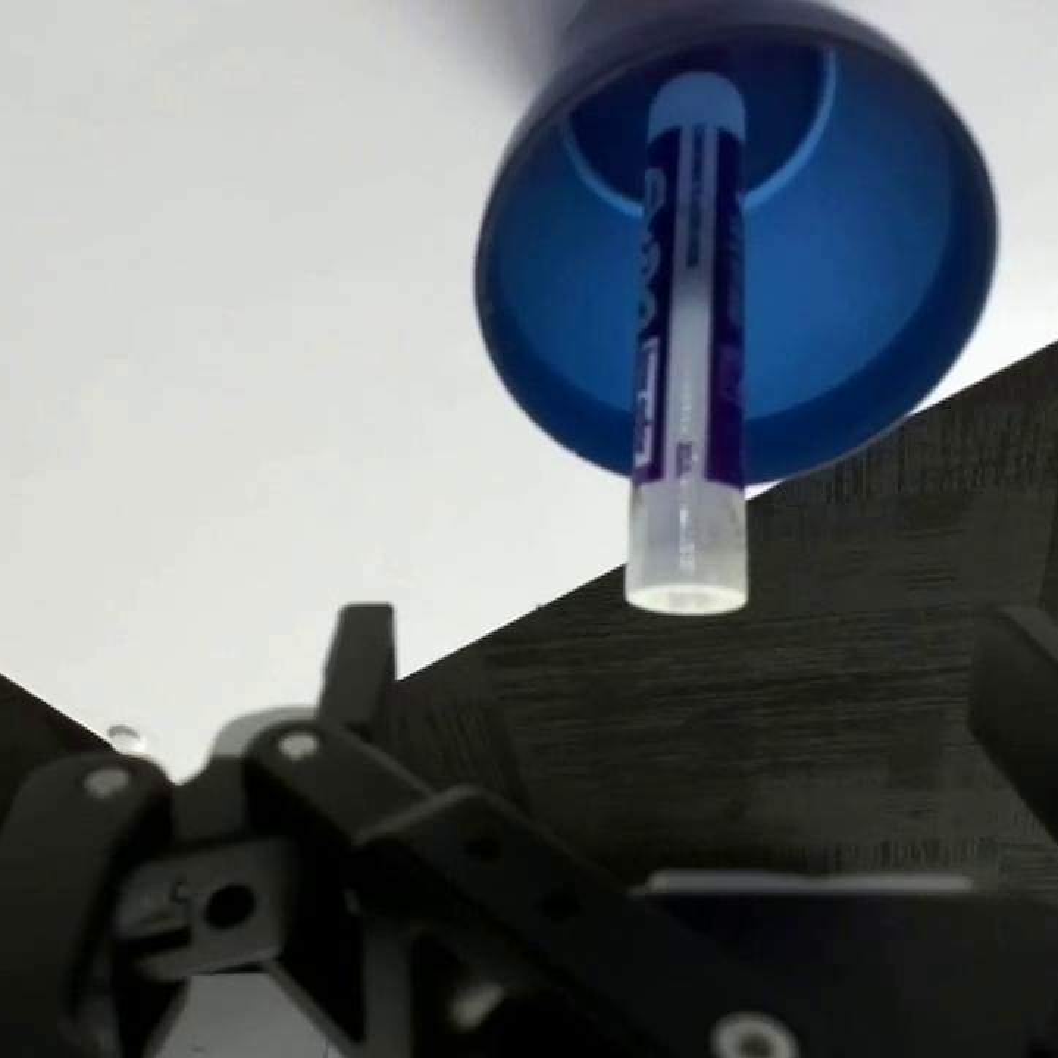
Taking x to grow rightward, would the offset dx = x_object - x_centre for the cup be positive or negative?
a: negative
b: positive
b
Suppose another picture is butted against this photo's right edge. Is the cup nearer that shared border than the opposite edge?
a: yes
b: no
a
